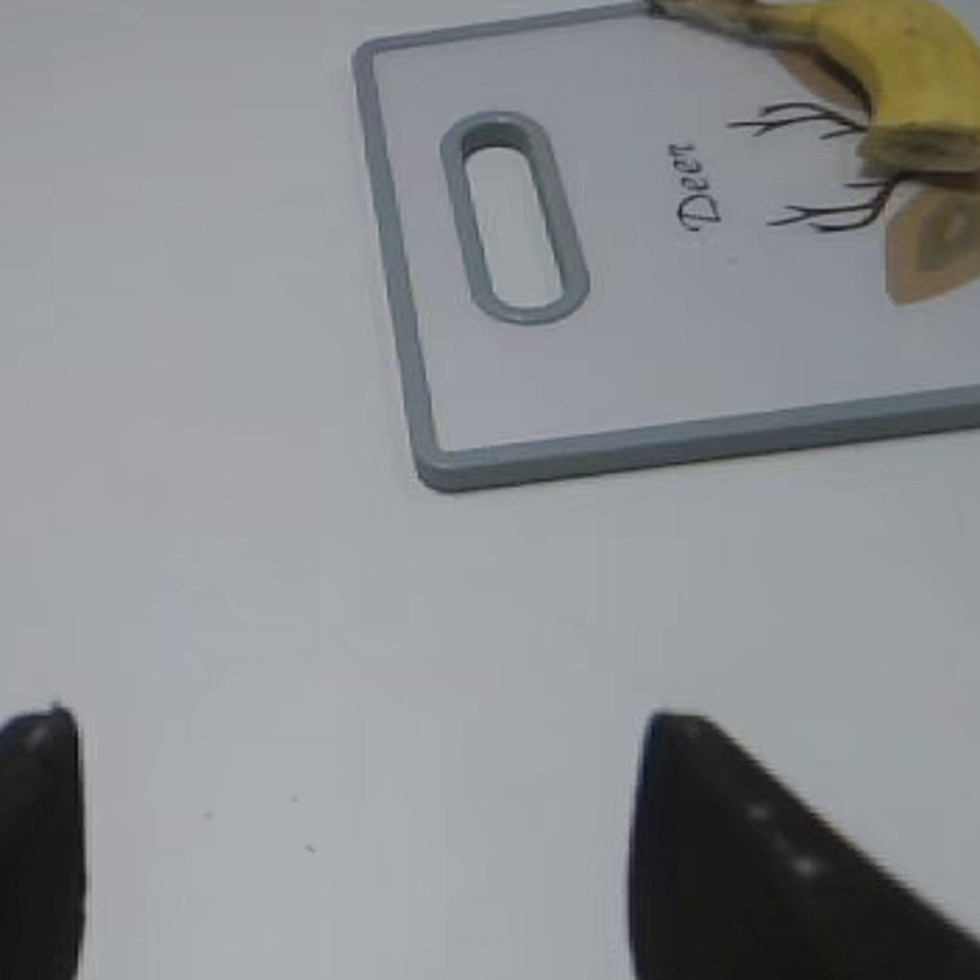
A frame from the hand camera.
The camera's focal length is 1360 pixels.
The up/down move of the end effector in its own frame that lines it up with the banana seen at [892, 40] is 3.8 centimeters up.
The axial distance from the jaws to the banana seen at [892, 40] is 40.0 centimeters.
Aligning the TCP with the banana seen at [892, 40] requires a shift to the right.
